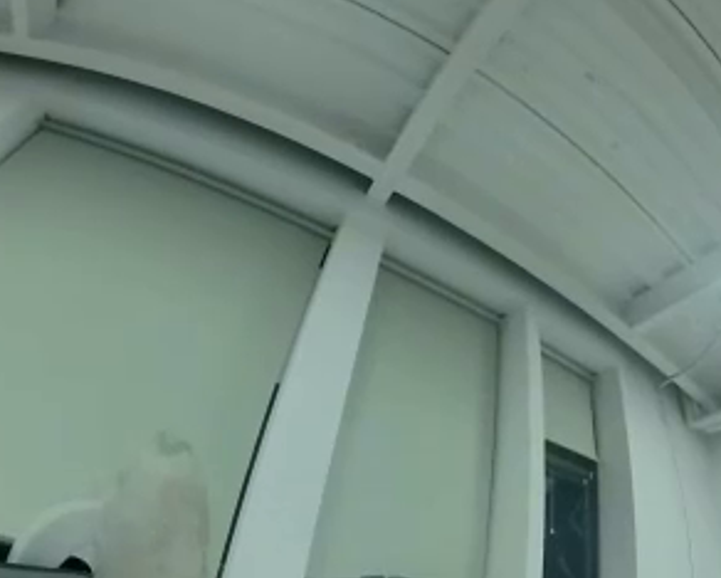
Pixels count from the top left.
(1) I want to know how far point x=329, y=104 is from the camera. (Unit: centimetres) No need to be exact.
Solution: around 166 cm
(2) Point x=460, y=137: how much farther than point x=248, y=571 in centimetres? No need to be exact.
Solution: around 90 cm
(3) Estimate depth: point x=203, y=396. (Unit: centimetres) No need to be exact.
Solution: around 115 cm
